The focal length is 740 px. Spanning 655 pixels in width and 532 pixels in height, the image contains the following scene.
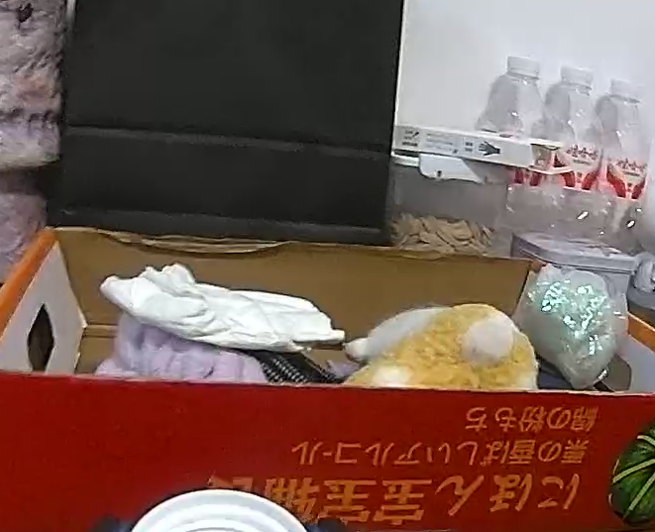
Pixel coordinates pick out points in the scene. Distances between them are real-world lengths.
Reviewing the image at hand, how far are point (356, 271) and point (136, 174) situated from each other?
191 millimetres

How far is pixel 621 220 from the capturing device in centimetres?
71.3

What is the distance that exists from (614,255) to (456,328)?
404 mm

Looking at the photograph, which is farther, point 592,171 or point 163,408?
point 592,171

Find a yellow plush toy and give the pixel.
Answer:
[454, 354]

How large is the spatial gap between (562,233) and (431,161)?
0.191 metres

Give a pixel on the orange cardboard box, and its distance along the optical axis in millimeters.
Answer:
(325, 463), 254 millimeters

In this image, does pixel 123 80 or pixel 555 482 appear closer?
pixel 555 482

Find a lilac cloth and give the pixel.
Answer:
(186,364)

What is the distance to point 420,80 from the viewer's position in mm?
689

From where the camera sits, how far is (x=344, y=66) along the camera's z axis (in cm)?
55.5

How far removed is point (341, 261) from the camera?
0.473 meters

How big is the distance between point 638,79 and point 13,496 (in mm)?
728

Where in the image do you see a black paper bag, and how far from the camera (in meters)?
(236,61), 0.543 meters

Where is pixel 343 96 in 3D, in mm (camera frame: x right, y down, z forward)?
(14, -130, 560)

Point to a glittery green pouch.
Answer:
[573,309]

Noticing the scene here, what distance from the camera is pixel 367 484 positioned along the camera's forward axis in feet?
0.858

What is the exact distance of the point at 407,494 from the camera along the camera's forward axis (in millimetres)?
267

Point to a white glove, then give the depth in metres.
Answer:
[226, 309], 0.330 metres

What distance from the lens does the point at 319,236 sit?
58.1 centimetres

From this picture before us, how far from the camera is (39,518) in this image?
0.788 feet

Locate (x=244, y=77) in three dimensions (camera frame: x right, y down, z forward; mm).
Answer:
(-60, -143, 546)

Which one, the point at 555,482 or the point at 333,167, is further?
the point at 333,167
